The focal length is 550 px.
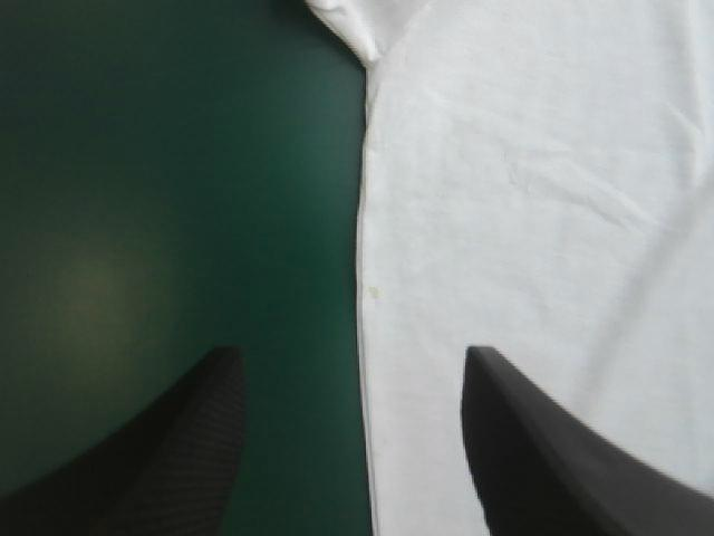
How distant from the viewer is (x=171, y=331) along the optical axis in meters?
0.266

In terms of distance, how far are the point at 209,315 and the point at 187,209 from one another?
52 millimetres

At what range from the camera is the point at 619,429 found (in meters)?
0.271

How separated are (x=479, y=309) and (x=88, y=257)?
0.188 metres

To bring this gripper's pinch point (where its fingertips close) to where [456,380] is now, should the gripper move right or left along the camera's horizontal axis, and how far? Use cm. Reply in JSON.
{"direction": "right", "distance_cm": 4.9}

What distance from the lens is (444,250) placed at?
10.53 inches

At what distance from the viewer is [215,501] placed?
100 mm

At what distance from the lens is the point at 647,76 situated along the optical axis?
0.266 meters

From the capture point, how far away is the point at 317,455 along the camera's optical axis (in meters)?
0.269

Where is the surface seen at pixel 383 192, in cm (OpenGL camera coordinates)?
(1.5, 2.3, -26.6)

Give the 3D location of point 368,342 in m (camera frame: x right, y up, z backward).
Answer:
(0.008, -0.050, -0.269)

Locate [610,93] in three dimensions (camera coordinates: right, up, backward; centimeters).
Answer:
(12.3, 7.0, -26.6)

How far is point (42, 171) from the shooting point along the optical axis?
0.263 m

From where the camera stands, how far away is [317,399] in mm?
268

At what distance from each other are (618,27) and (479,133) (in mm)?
84

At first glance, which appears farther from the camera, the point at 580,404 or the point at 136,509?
the point at 580,404

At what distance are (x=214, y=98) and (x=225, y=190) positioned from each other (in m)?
0.044

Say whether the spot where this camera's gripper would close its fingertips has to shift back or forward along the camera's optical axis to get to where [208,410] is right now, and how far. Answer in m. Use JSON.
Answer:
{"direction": "back", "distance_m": 0.027}

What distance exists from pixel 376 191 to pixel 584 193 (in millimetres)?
100

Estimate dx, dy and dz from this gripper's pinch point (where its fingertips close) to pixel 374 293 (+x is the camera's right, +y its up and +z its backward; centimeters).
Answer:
(0.9, 0.6, -14.7)

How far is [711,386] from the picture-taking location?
0.271 metres

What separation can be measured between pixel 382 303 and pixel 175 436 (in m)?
0.191

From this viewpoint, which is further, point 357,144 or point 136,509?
point 357,144

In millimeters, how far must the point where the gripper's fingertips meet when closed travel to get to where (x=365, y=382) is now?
154
